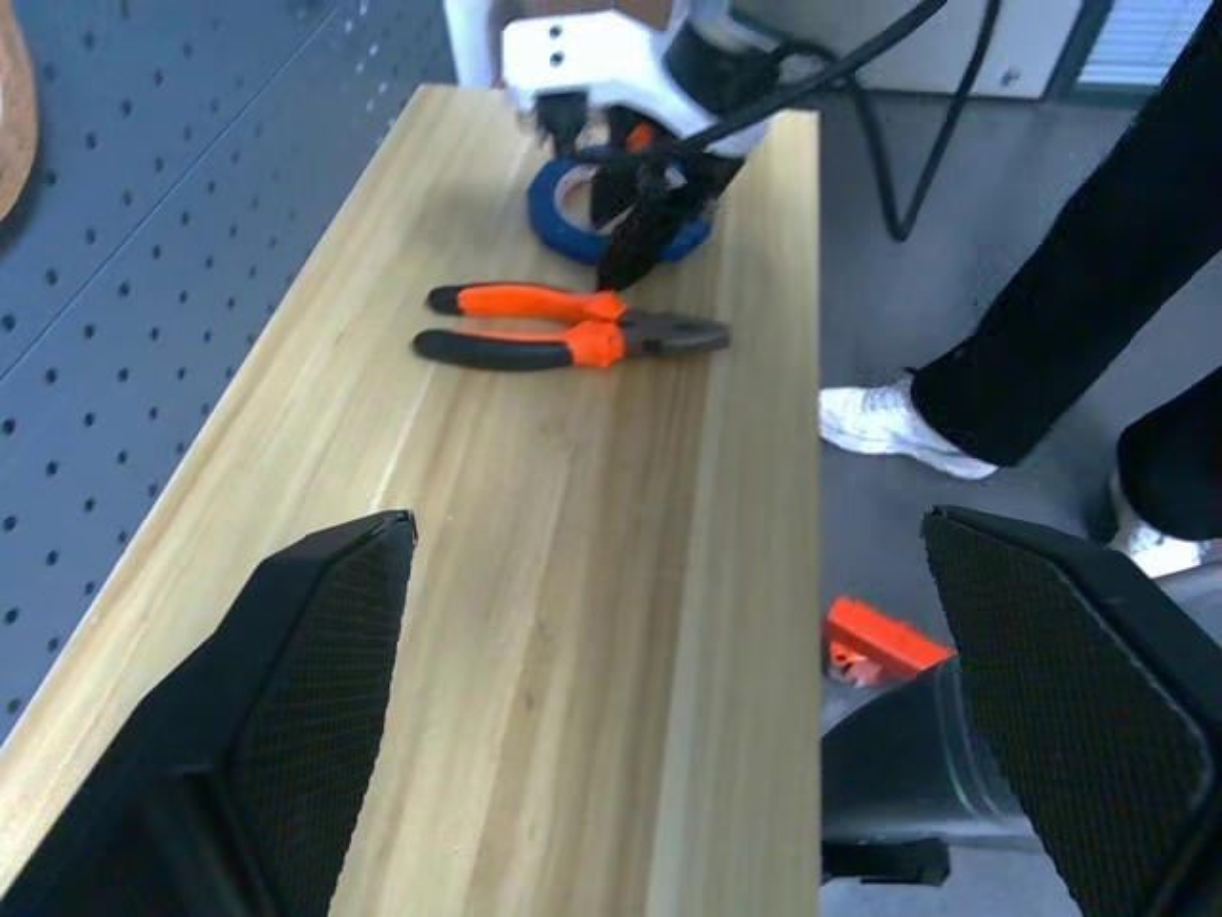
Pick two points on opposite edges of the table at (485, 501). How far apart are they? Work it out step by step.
Physical size ≈ 28.4 cm
Endpoints: (159, 501), (818, 501)
Size in the image = 818 - 159 = 659 px
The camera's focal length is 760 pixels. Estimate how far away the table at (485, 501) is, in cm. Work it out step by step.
Distance from the camera = focal length * physical size / size in the image = 760 * 28.4 / 659 = 32.8 cm
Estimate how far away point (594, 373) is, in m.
0.369
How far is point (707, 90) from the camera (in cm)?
30.7
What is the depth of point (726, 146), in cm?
32.4
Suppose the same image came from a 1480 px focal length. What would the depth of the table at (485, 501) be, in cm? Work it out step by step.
Distance from the camera = focal length * physical size / size in the image = 1480 * 28.4 / 659 = 63.8 cm
